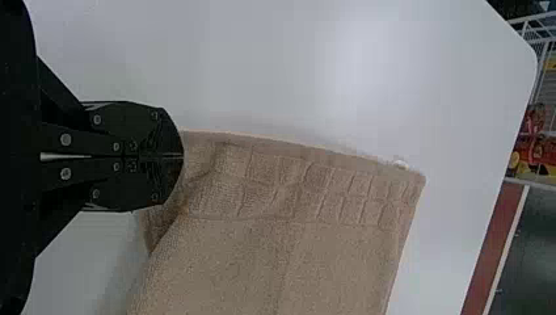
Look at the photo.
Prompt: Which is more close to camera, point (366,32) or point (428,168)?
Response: point (366,32)

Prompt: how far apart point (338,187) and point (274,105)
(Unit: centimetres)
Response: 9.3

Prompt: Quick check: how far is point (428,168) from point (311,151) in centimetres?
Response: 18.8

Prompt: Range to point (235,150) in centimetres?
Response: 20.9

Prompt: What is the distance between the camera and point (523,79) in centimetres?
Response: 41.7

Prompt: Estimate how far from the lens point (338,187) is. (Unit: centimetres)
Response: 25.7

